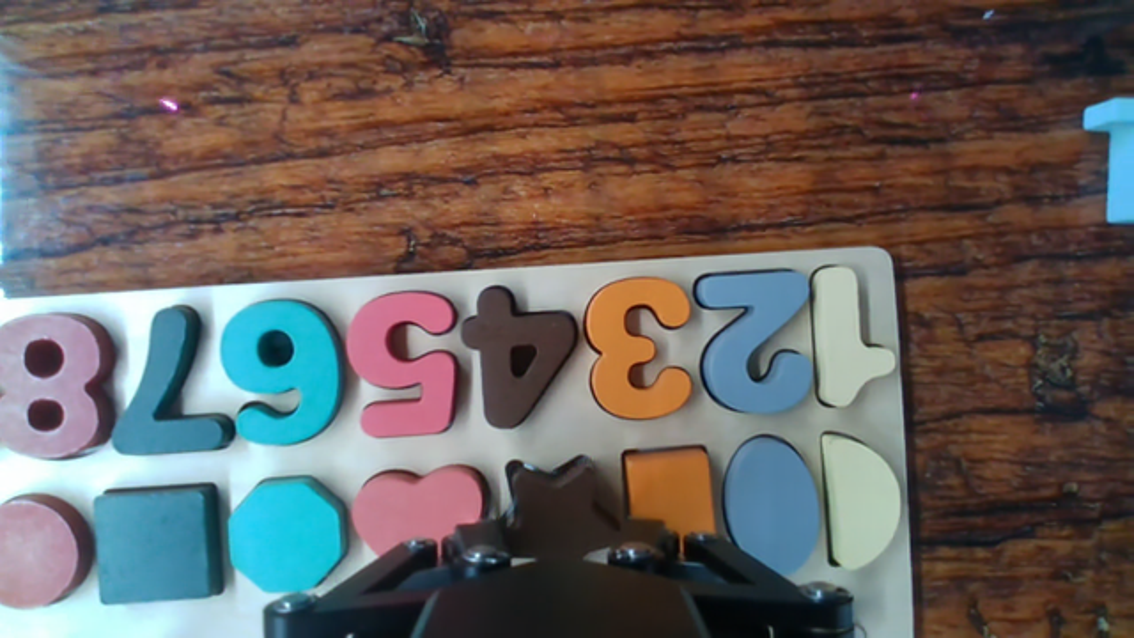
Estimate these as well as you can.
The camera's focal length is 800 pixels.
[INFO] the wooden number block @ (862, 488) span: 4.0 centimetres
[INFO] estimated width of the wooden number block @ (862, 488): 2.3 centimetres
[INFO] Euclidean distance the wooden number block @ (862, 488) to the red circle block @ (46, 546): 25.1 centimetres
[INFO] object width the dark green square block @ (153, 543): 3.5 centimetres
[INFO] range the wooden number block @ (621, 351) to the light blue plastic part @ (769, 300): 5.0 centimetres
